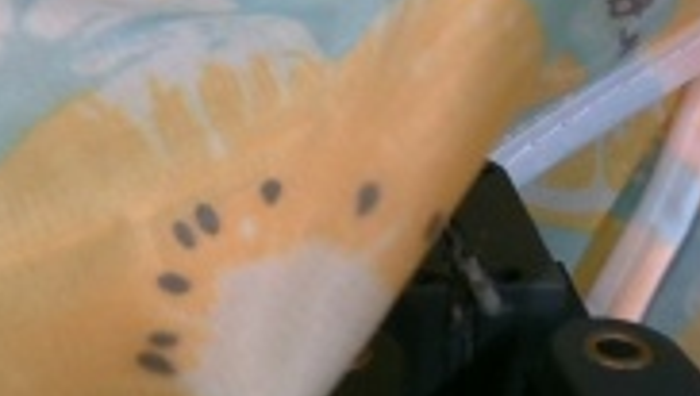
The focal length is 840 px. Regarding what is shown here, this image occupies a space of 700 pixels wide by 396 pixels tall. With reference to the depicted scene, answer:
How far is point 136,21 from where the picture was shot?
0.068m

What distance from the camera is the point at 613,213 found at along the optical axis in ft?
0.355

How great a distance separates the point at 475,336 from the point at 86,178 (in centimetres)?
3.9

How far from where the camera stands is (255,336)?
0.202ft

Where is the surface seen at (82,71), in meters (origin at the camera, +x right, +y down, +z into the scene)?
(-0.021, -0.010, 0.064)

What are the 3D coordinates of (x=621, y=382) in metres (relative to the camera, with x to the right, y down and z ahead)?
(0.022, 0.015, 0.068)

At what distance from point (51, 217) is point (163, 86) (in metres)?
0.014

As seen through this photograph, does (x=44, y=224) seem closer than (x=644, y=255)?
Yes

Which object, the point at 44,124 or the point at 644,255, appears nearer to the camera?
the point at 44,124

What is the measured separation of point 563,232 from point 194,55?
0.060 meters

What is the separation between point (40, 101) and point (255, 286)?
21 mm

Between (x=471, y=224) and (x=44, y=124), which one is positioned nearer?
(x=44, y=124)

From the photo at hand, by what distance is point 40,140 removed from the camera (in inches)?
2.41

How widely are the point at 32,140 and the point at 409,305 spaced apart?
0.119ft

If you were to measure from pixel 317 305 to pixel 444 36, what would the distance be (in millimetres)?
24

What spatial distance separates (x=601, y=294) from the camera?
0.103 meters

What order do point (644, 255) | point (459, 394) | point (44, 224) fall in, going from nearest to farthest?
point (44, 224) → point (459, 394) → point (644, 255)

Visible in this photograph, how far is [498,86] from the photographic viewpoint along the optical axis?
2.76 inches

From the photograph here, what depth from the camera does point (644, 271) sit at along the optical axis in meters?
0.102

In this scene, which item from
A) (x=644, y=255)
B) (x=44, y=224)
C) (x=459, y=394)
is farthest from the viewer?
(x=644, y=255)

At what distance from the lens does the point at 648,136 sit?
0.111 meters

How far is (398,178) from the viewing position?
6.7 cm

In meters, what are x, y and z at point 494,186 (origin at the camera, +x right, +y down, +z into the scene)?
(0.017, -0.001, 0.097)
